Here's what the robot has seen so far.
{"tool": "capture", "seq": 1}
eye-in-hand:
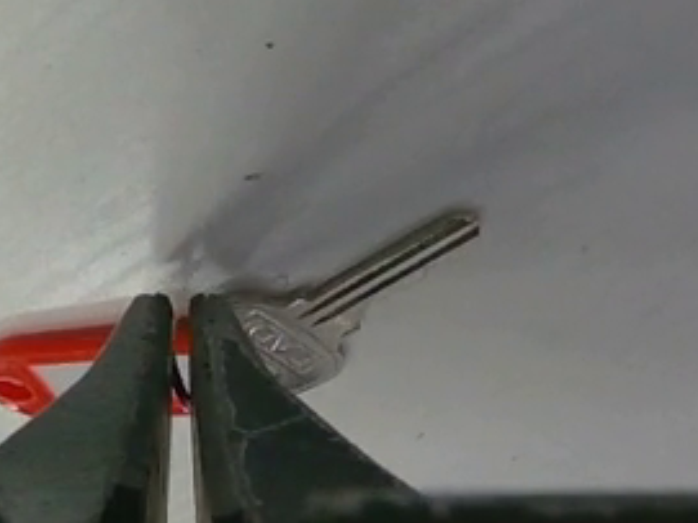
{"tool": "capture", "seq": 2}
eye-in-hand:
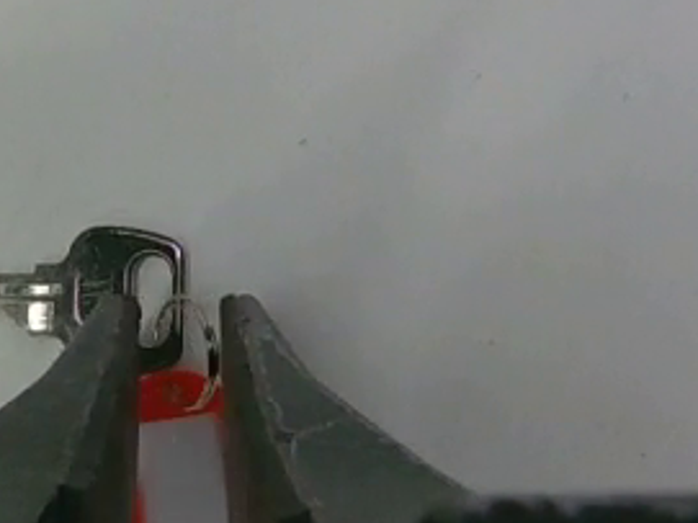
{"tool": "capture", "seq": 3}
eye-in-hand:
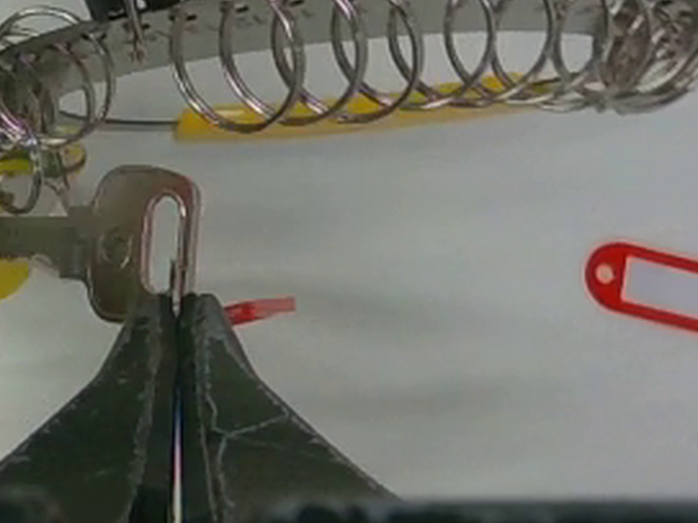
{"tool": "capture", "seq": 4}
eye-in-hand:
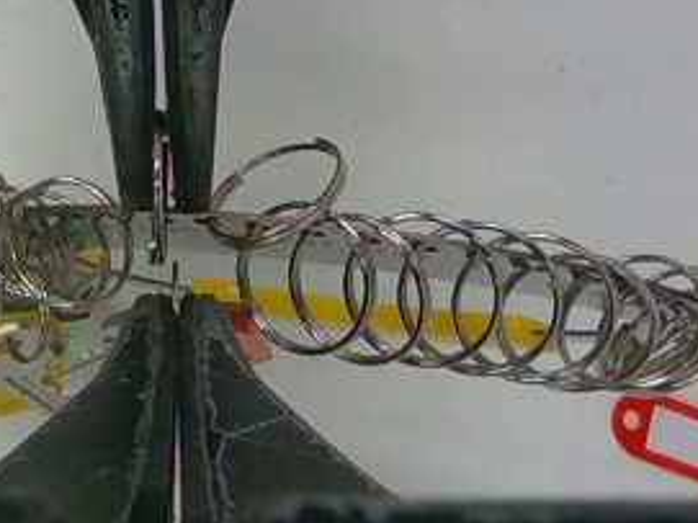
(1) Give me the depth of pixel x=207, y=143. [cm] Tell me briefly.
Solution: The image puts pixel x=207, y=143 at a depth of 14 cm.
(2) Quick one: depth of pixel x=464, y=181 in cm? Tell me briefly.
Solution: The range from the camera to pixel x=464, y=181 is 34 cm.
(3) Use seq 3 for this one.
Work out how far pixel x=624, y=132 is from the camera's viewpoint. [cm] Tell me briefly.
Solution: Pixel x=624, y=132 has a depth from the camera of 34 cm.
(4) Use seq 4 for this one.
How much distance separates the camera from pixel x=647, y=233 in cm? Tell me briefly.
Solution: From the lens, pixel x=647, y=233 is about 36 cm away.
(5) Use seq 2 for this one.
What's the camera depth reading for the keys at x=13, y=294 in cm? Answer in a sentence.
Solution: The distance from the camera to the keys at x=13, y=294 comes out to 16 cm.
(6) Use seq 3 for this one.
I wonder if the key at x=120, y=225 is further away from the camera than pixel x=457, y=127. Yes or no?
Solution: no
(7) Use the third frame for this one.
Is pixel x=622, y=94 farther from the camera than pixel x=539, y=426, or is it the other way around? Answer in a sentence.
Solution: Of the two, pixel x=622, y=94 and pixel x=539, y=426, the farther is pixel x=539, y=426.
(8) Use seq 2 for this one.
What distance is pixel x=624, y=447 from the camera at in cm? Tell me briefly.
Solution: Pixel x=624, y=447 appears at a camera distance of 17 cm.
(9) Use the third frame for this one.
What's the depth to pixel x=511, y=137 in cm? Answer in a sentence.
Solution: From where the picture was taken, pixel x=511, y=137 is about 33 cm away.
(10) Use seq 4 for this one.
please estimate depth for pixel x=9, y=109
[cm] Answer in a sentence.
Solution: The distance from the camera to pixel x=9, y=109 comes out to 30 cm.
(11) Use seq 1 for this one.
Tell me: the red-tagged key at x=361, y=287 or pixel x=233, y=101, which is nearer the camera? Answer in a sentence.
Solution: The nearer to the camera, of the red-tagged key at x=361, y=287 and pixel x=233, y=101, is pixel x=233, y=101.
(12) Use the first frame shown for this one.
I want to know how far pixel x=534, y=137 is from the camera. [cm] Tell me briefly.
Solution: Pixel x=534, y=137 has a depth from the camera of 13 cm.
